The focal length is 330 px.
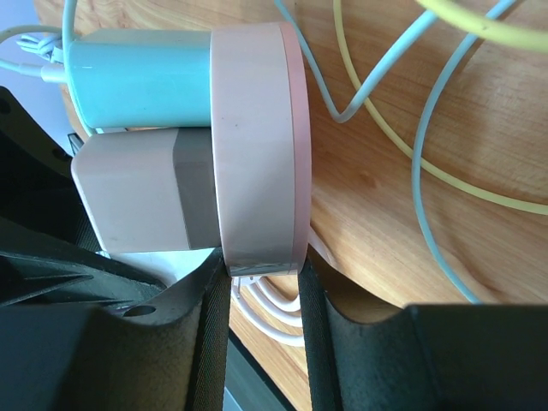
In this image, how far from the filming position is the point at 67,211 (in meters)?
0.181

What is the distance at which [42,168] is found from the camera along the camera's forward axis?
165mm

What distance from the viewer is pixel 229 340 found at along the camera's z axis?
0.106 metres

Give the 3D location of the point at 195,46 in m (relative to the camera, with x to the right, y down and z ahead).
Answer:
(-0.024, -0.050, 0.105)

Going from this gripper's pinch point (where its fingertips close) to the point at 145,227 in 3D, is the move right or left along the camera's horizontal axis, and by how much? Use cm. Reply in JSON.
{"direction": "left", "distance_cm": 4.3}

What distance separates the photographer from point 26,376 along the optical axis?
0.030 m

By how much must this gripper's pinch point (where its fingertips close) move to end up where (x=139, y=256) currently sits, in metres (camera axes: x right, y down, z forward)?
(-0.059, 0.004, 0.003)

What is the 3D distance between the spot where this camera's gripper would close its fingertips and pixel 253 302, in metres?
0.162

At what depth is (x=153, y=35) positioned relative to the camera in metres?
0.112

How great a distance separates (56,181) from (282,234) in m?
0.133

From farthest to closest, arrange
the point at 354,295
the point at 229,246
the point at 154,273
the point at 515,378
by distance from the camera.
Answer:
the point at 154,273, the point at 229,246, the point at 354,295, the point at 515,378

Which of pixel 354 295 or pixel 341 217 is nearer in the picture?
pixel 354 295

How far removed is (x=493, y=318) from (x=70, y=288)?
0.174 m

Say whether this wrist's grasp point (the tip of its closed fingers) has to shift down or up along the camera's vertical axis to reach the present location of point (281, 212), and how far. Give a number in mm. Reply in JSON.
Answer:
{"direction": "up", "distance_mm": 18}

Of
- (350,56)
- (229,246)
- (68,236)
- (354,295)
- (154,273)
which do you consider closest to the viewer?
(354,295)

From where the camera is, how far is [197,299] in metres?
0.081

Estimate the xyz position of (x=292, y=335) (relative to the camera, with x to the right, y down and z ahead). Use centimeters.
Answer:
(1.7, 10.1, 25.5)

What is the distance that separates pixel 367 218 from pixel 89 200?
0.118 meters

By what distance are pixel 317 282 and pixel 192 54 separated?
80 millimetres

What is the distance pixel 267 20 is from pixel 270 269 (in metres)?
0.122

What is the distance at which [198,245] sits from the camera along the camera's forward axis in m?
0.122

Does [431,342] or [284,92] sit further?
[284,92]

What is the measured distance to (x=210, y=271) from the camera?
0.103m

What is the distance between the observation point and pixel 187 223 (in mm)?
116

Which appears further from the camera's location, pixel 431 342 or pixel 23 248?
pixel 23 248

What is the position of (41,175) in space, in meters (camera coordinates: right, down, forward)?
(-0.117, -0.015, 0.167)

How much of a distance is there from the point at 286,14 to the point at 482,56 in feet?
0.286
